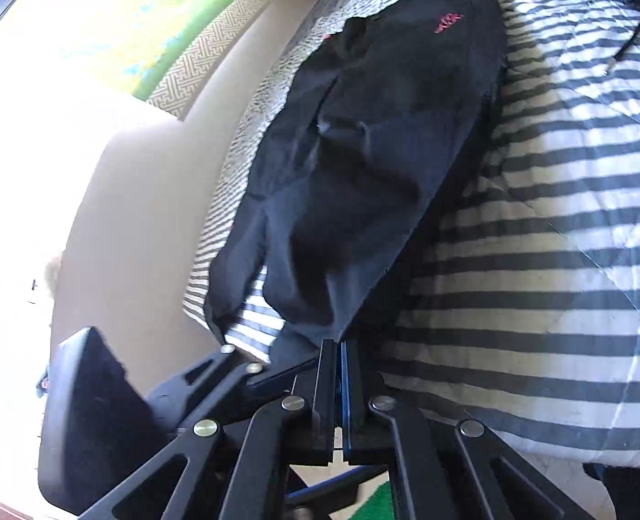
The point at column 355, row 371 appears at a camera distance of 91 mm.
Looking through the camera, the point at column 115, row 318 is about 667 mm away.
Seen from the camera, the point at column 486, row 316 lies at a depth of 124 mm.
